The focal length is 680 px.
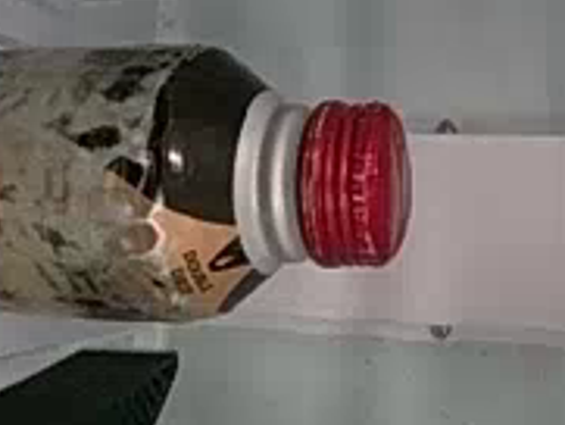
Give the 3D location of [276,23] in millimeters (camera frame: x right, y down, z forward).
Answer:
(-2, -90, 325)

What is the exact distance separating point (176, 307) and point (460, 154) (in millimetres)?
171

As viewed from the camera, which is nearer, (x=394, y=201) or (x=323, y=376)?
(x=394, y=201)

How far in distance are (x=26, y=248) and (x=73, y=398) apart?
0.105 ft

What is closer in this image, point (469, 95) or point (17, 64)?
point (17, 64)

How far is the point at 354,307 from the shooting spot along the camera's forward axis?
30.2cm

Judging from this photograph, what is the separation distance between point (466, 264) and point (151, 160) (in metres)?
0.18

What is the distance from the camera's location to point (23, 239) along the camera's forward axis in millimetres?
152

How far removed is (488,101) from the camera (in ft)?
0.95

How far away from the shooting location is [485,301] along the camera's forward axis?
0.925 feet

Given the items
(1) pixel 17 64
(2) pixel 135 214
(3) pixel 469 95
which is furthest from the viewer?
(3) pixel 469 95

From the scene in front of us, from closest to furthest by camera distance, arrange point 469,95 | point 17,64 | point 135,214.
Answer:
1. point 135,214
2. point 17,64
3. point 469,95

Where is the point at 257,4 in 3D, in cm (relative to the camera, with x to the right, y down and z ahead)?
(-1.1, -10.0, 32.9)

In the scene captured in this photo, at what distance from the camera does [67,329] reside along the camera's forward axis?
0.895ft

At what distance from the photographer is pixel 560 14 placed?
0.906ft

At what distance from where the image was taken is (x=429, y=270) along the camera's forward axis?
11.44 inches

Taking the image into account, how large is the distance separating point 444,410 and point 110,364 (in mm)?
175

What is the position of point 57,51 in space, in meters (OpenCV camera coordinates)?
(-0.051, -0.038, 0.169)

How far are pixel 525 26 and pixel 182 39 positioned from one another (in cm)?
16.3

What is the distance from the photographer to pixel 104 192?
14.2cm

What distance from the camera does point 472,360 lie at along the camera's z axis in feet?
0.94

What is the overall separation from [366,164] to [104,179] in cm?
5.1

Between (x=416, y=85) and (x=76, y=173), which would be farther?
(x=416, y=85)
